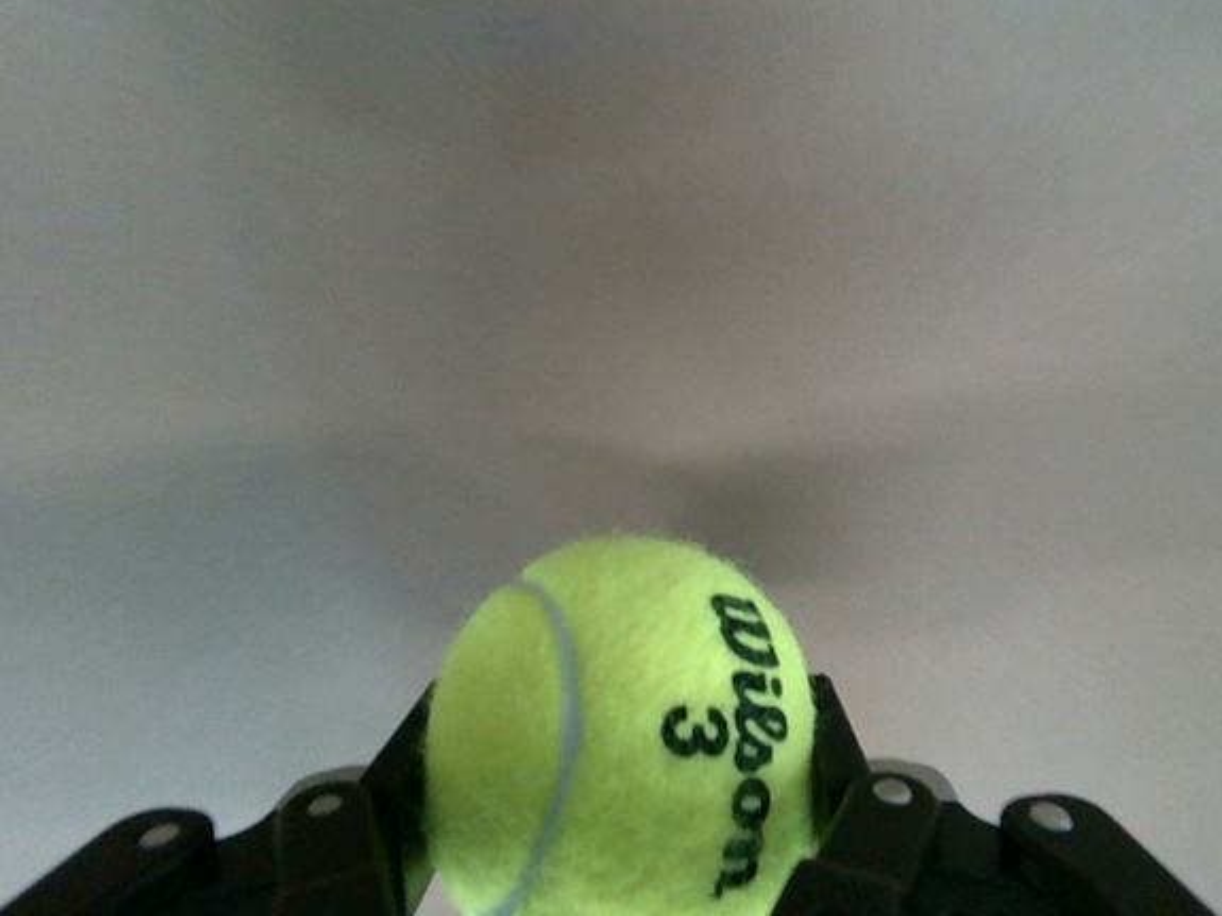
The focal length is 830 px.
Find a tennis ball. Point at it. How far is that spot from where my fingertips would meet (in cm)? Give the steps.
Where the fingertips would meet: pixel (630, 708), depth ≈ 16.4 cm
Tennis ball: pixel (621, 734), depth ≈ 11.0 cm
Ahead = object depth - fingertip depth = 11.0 - 16.4 = -5.4 cm
Right of the fingertips ≈ 0.2 cm
Down from the fingertips ≈ -1.6 cm
Total distance = sqrt(ahead^2 + right^2 + down^2) = sqrt((-5.4)^2 + 0.2^2 + (-1.6)^2) = 5.6 cm
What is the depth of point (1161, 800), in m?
0.246
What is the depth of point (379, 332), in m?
0.172
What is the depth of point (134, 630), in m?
0.221
